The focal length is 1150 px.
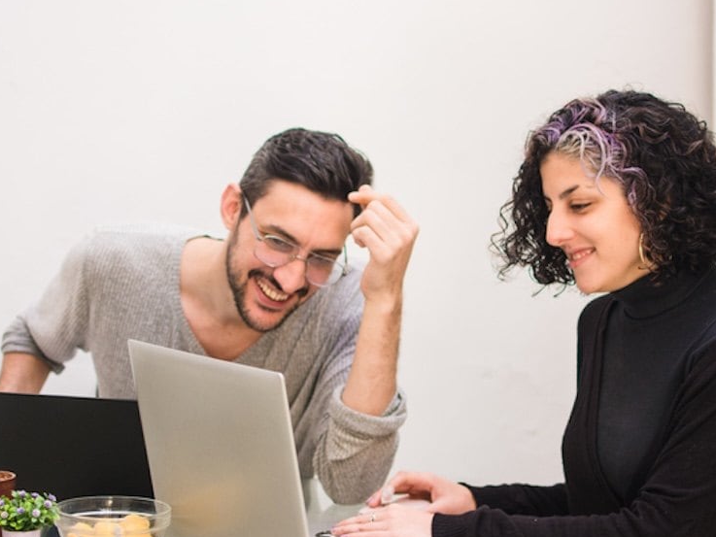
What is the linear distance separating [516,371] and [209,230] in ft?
3.16

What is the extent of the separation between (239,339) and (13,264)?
84cm

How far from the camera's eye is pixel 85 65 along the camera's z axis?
298cm

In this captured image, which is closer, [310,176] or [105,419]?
[105,419]

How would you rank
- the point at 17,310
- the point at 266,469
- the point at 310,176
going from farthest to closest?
1. the point at 17,310
2. the point at 310,176
3. the point at 266,469

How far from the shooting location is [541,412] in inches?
131

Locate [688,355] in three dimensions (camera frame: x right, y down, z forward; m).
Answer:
(0.49, 0.13, 1.68)

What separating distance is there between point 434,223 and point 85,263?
1.11 metres

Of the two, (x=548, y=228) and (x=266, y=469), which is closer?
(x=266, y=469)

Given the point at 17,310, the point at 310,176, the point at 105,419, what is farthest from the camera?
the point at 17,310

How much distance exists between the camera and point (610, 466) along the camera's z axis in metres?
1.78

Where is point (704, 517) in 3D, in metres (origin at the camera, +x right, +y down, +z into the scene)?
(0.48, 0.34, 1.57)

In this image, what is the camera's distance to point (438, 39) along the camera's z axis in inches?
127

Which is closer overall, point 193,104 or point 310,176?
point 310,176

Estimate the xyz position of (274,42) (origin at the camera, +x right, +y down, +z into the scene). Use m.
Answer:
(-0.22, -0.61, 3.13)

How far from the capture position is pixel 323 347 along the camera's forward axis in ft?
7.82

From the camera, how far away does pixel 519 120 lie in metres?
3.28

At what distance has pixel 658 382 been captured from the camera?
1.75 metres

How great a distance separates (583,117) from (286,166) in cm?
62

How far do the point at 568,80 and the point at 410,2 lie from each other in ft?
1.66

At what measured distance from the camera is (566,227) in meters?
1.84

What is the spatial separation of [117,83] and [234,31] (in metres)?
0.34

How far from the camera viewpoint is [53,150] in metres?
2.97
